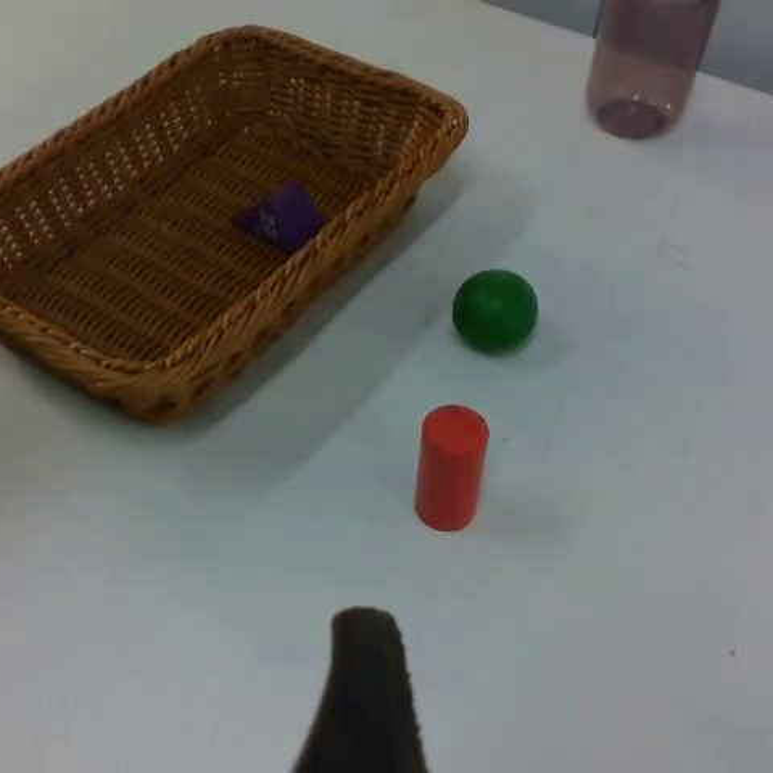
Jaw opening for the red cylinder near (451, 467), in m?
Looks like 0.028 m.

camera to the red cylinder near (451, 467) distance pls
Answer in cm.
I'd estimate 42.3 cm.

